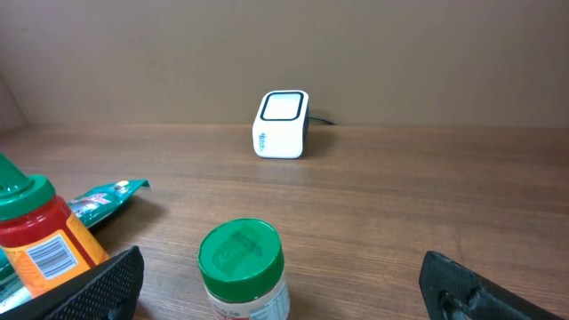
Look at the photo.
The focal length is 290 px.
### Which of the image's two halves, right or left, should you print if you want the green packet near (93,205) out of the print?
right

### Suppose the green packet near (93,205) and the barcode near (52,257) were shifted, keeping their distances from the camera, so it looked straight through both. Which would be at the back, the barcode or the green packet near (93,205)?
the green packet

### If the camera rolled a half turn around its lens axis, which side of the image would the green packet near (93,205) be on, left or right?
right

### If you packed items into a bag while scanning the picture left to right, would the barcode go in after the jar lid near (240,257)?
no

### If a vertical line is drawn on the image halfway between the jar lid and the barcode, is the barcode to its left or right?
left

